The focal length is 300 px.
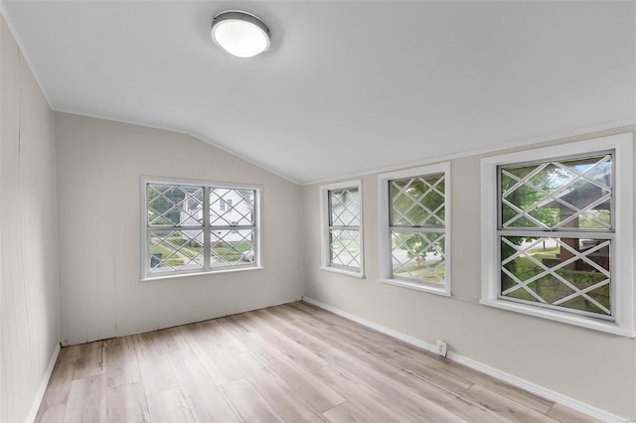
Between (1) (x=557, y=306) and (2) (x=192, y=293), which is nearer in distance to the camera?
(1) (x=557, y=306)

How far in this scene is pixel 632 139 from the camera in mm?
1906

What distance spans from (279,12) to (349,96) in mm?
862

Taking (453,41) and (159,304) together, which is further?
(159,304)

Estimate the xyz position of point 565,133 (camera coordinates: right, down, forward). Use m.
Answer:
(1.82, -0.57, 2.17)

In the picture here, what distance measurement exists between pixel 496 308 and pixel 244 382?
2.23m

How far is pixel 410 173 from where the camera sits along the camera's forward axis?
3244 mm

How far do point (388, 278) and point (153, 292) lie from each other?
2885 millimetres

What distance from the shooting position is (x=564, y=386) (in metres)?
2.14

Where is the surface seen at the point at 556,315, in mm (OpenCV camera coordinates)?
(1771, 773, 2199)

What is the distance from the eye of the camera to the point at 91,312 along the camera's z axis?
3.29m

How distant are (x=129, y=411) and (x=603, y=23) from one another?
11.9 ft

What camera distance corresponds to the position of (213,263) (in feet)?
13.7

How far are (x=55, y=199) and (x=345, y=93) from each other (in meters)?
3.18

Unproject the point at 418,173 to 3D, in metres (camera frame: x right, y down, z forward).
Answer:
(1.08, -0.41, 3.17)

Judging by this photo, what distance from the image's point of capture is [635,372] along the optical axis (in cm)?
187

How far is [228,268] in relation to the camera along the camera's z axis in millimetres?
4277

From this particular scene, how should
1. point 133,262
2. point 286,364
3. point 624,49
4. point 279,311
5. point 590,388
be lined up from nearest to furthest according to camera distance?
point 624,49, point 590,388, point 286,364, point 133,262, point 279,311

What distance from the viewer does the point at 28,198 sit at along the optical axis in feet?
7.15

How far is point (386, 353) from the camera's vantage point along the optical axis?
296 cm

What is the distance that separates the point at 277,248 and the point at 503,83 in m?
3.60

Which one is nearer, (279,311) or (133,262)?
(133,262)

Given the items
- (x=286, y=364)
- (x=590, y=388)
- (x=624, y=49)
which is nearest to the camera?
(x=624, y=49)
